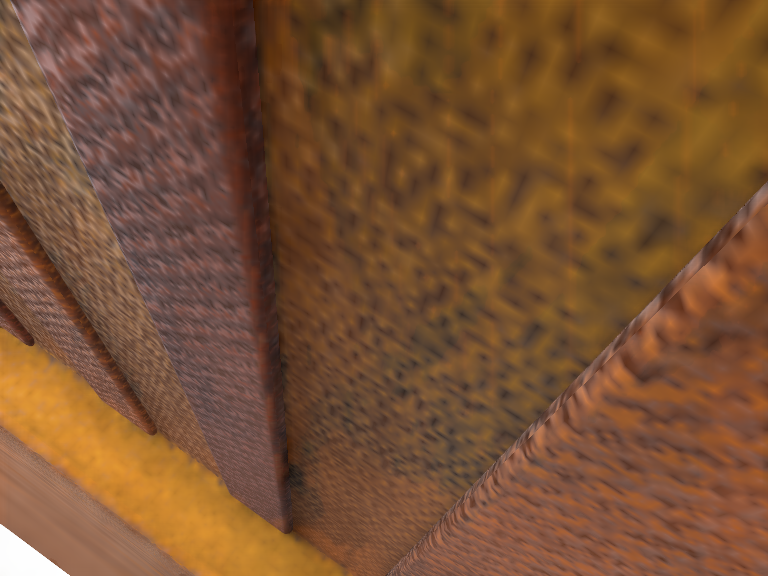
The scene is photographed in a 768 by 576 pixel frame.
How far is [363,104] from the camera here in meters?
0.153

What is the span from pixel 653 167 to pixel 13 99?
261mm

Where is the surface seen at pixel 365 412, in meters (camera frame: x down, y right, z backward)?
(0.059, -0.009, -0.312)

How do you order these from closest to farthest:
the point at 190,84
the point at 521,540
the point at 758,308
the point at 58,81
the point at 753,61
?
1. the point at 753,61
2. the point at 758,308
3. the point at 190,84
4. the point at 58,81
5. the point at 521,540

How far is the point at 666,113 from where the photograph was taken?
111 mm

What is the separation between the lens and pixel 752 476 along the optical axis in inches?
6.13

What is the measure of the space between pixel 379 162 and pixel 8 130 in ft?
0.744

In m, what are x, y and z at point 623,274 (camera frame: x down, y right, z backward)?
(-0.003, 0.053, -0.145)

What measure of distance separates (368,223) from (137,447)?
69.4 cm

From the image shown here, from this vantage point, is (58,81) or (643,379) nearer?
(643,379)

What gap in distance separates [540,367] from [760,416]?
64mm

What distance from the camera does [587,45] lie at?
0.110 metres

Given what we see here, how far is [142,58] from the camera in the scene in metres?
0.173

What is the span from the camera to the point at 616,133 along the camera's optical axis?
120 mm

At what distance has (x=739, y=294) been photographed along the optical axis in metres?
0.118

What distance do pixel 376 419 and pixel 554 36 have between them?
226mm

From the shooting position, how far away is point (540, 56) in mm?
117

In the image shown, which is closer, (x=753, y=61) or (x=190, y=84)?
(x=753, y=61)

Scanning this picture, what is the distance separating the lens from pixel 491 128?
13.6 cm

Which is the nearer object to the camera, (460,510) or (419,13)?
(419,13)

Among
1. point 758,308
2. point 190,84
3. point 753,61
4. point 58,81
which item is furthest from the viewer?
point 58,81

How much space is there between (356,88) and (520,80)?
42 millimetres

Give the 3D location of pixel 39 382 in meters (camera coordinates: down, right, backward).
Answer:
(0.117, -0.425, -0.809)
